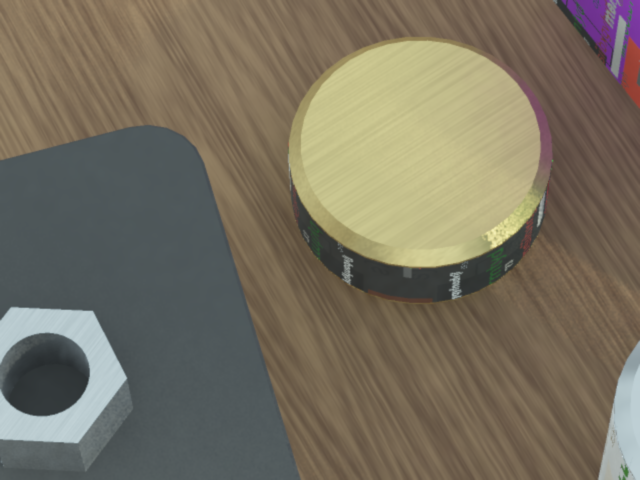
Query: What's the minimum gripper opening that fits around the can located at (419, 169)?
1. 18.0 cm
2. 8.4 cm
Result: 2.
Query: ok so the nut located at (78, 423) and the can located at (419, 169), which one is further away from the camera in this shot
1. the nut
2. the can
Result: 2.
